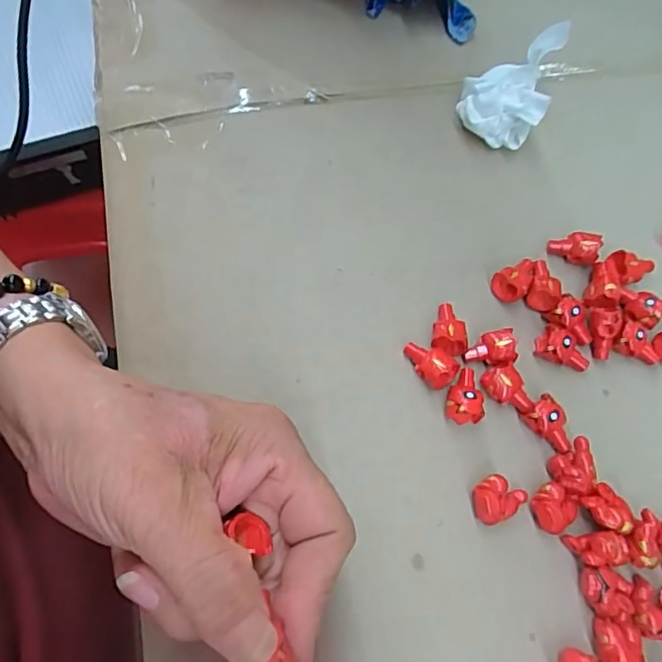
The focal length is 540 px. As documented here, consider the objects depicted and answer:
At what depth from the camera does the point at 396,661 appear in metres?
0.213

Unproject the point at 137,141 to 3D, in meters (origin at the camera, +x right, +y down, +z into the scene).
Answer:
(-0.111, -0.109, 0.312)

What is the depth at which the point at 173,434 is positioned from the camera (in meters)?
0.173

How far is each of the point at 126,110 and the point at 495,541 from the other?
0.301 meters

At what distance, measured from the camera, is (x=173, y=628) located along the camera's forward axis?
17.2 centimetres

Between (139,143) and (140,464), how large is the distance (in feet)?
0.703

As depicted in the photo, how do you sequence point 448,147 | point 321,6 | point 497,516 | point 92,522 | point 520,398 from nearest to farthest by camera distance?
point 92,522
point 497,516
point 520,398
point 448,147
point 321,6

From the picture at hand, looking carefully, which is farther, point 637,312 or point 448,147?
point 448,147

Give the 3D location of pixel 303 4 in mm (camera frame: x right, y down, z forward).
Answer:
(-19, -220, 364)

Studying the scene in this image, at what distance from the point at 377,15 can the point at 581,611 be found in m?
0.359

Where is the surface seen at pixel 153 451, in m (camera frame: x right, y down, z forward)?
(-0.055, 0.037, 0.168)

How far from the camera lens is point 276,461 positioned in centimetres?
17.7

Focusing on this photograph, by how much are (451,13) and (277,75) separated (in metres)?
0.126

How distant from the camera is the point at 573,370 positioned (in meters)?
0.267

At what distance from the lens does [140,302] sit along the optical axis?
27.4 cm

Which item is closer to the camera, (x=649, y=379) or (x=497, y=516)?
(x=497, y=516)

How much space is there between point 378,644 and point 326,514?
0.077 m

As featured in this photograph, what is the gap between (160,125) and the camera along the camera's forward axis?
0.311 m

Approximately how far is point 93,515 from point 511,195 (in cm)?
26.1

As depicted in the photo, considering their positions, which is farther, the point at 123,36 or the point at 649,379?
the point at 123,36

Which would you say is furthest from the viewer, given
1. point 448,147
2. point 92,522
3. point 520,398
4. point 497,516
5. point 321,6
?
point 321,6

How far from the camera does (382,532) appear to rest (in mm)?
231

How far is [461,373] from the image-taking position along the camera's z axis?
0.256 metres
